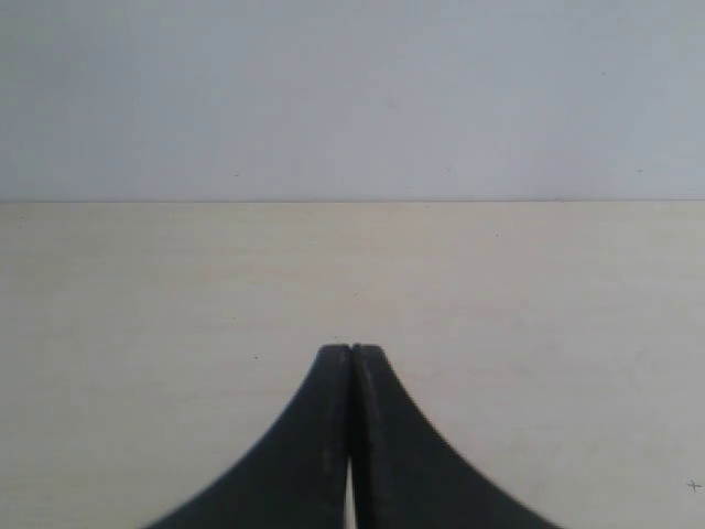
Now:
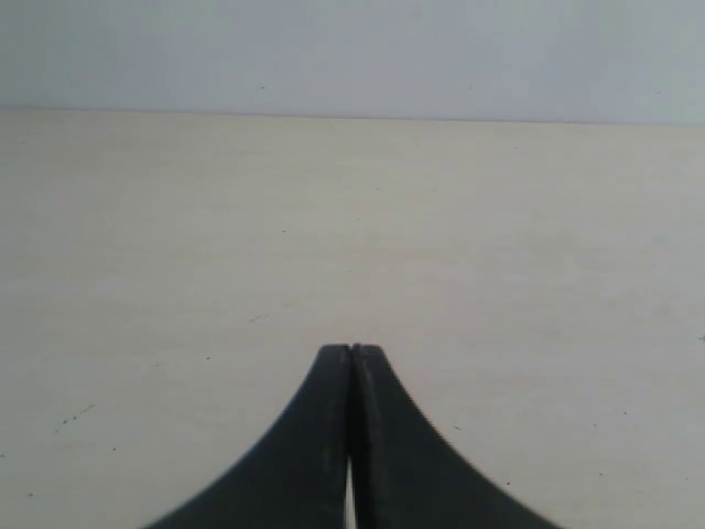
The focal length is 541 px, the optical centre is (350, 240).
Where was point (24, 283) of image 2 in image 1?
out of view
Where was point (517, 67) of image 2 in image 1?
[495, 152]
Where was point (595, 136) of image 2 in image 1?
[576, 218]
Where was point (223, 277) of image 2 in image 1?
[189, 426]
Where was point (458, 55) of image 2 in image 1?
[436, 142]
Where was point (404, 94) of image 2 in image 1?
[382, 178]
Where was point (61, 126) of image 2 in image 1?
[23, 225]
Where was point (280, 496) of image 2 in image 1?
on the gripper
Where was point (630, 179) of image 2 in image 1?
[612, 273]
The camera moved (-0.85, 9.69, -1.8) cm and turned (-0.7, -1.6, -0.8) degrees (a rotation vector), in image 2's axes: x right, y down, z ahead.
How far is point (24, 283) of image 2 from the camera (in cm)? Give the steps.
Same point in image 1: out of view, so can't triangulate
Estimated depth ≈ 38.8 cm
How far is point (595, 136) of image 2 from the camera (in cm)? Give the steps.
Same point in image 1: (576, 218)
Lens distortion: small
Without the rotation = (576, 218) rotated by (0.7, 1.6, 0.8) degrees = (594, 214)
Shift in y = 214 - 136 = 78 px
Pixels from centre = 214 - 240 = -26 px
Depth = (focal length × move down - pixels from centre × move ahead) / shift = (541 × 9.69 - (-26) × (-1.8)) / 78 = (5242.29 - 46.8) / 78 = 5195.49 / 78 = 66.6 cm
